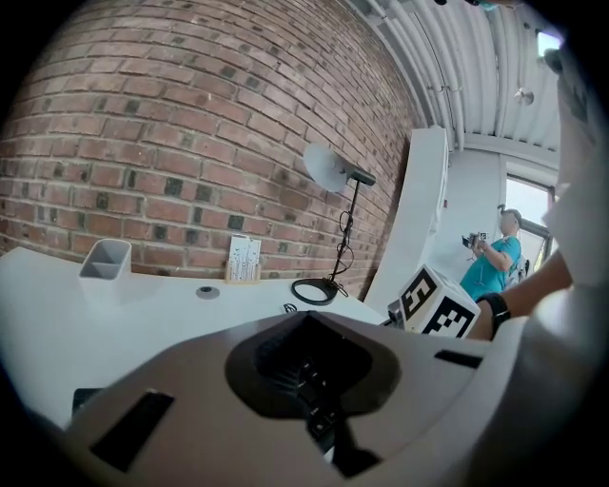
[request] Where along the depth axis is the spot at (x=284, y=284), counting from the camera? In centimeters, please. Return JSON.
[reply] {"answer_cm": 48.6}
[request] Where along the depth axis is the spot at (x=223, y=290), counting from the camera? In centimeters, please. Return JSON.
[reply] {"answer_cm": 34.0}
[request] Where along the depth axis is the spot at (x=300, y=294), counting from the camera? In centimeters, please. Return JSON.
[reply] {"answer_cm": 44.8}
[request] Where along the depth axis is the spot at (x=342, y=326), counting from the camera? In centimeters, please. Return JSON.
[reply] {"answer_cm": 7.6}
[request] Where along the depth axis is the spot at (x=390, y=231), counting from the camera? In centimeters, please. Return JSON.
[reply] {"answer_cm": 111.3}
[request] Where along the depth axis is the spot at (x=214, y=243), counting from the camera? In centimeters, please. Return JSON.
[reply] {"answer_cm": 36.7}
[request] please estimate depth for the spot at (x=419, y=328)
In centimeters, please. Return JSON.
[reply] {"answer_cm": 10.0}
